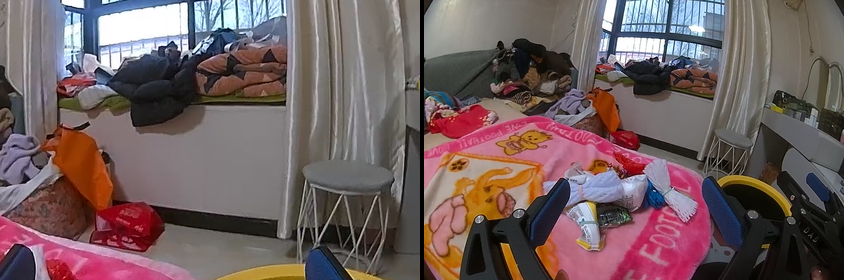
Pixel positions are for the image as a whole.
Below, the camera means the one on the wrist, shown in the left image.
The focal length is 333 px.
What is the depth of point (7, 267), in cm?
9.0
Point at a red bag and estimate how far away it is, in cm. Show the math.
Location: (127, 223)
Edge pixels: (96, 219), (162, 232)
Span in the image = √((162 - 96)² + (232 - 219)²) = 67 px
Actual span ≈ 34.4 cm
Distance from the camera = focal length × actual span / span in the image = 333 × 34.4 / 67 = 171.0 cm
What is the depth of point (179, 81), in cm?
155.5
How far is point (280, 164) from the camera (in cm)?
147.4
